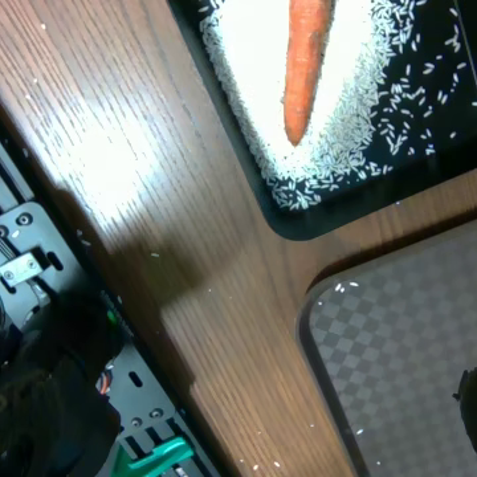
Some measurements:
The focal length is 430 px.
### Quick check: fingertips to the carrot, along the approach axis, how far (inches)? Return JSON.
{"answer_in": 8.9}

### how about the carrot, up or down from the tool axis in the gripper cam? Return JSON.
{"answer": "up"}

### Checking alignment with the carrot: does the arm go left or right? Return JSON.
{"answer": "right"}

